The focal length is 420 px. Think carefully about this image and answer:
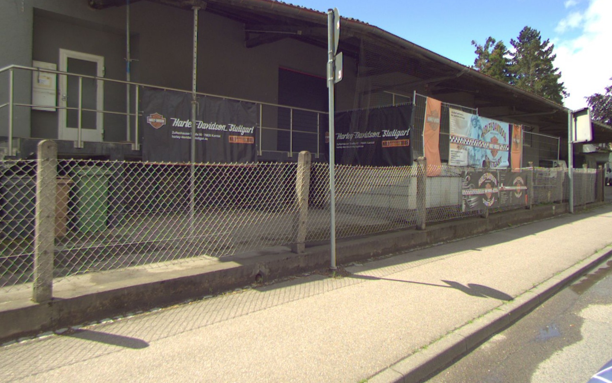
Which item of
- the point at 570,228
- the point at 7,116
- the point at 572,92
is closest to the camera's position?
the point at 7,116

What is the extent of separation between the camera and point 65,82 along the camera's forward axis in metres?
8.37

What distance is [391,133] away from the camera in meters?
9.91

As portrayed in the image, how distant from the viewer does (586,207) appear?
16.3 metres

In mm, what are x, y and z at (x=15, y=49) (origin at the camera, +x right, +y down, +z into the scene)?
(-5396, -2524, 7266)

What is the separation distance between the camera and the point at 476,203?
9.24 meters

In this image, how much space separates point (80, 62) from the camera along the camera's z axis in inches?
393

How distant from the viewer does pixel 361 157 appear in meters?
10.5

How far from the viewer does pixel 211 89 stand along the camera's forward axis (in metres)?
10.5

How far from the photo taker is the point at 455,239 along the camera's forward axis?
8477mm

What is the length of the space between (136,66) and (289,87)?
16.6ft

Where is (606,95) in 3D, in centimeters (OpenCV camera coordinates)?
(4682, -1466, 7042)

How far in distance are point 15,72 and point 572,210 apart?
1592 centimetres

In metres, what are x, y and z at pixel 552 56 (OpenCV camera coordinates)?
(35.84, -19.08, 64.76)

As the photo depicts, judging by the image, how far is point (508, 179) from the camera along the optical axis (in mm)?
10779

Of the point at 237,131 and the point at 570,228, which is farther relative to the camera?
the point at 570,228

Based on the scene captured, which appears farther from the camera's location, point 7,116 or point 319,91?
point 319,91

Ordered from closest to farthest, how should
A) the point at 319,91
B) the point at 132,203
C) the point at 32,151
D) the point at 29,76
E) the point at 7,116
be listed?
the point at 32,151 < the point at 7,116 < the point at 29,76 < the point at 132,203 < the point at 319,91

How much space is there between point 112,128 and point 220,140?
2.64m

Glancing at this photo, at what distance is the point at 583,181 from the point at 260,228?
13.5 metres

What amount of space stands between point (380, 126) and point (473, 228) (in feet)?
9.59

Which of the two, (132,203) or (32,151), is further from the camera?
(132,203)

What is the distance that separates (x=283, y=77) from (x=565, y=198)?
32.1 feet
